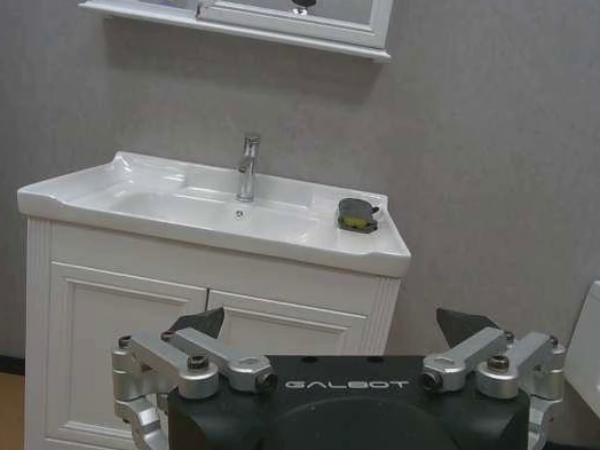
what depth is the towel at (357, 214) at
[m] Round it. 1.2 m
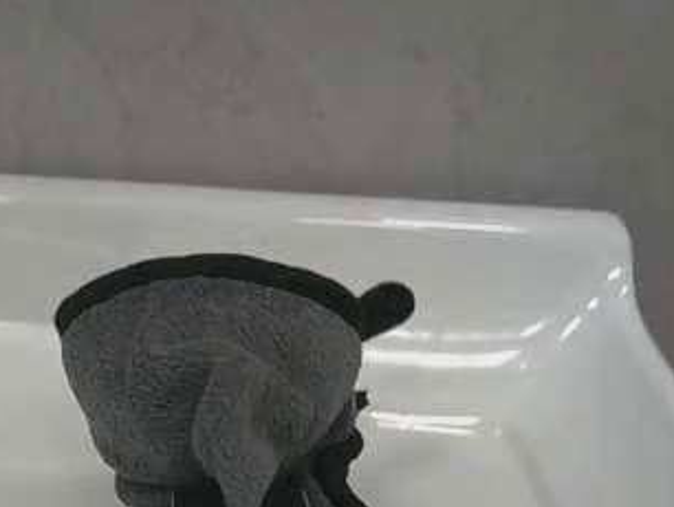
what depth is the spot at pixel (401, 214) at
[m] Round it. 0.4 m
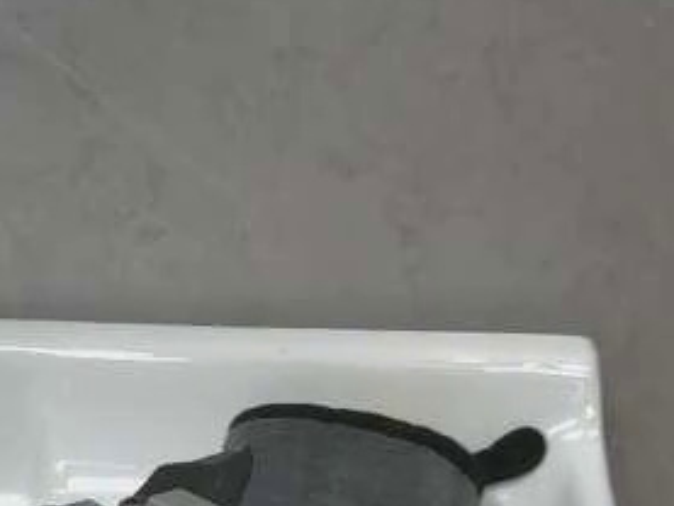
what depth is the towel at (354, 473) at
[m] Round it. 0.3 m
